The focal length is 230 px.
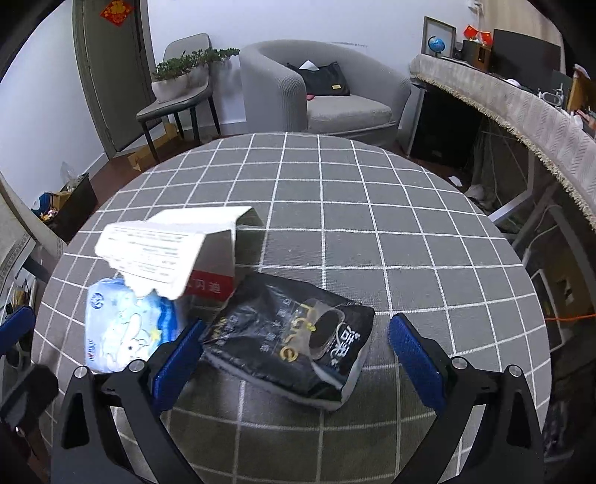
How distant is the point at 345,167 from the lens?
22.0 cm

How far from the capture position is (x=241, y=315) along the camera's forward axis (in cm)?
10.6

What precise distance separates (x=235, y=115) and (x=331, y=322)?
165.9 centimetres

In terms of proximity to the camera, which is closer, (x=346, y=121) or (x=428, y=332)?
(x=428, y=332)

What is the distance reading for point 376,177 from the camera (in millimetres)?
209

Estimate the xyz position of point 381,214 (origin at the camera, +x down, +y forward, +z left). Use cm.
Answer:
(-3.0, 17.6, -6.9)

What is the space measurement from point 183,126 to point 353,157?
1.68 metres

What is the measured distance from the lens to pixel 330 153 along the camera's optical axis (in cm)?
23.7

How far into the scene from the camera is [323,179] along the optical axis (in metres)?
0.21

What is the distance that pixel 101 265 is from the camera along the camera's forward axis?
147mm

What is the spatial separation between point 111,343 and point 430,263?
0.717 feet

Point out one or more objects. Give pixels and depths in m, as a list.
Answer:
- black snack bag (294, 335): 0.100 m
- tissue pack (119, 328): 0.102 m

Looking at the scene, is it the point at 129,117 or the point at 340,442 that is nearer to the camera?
the point at 340,442

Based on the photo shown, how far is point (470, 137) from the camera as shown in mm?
1024

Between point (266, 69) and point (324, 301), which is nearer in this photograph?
point (324, 301)

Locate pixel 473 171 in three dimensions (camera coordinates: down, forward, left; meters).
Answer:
(-0.515, 1.093, -1.145)

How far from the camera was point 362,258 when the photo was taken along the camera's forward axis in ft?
0.49

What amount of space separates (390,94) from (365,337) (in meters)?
1.14
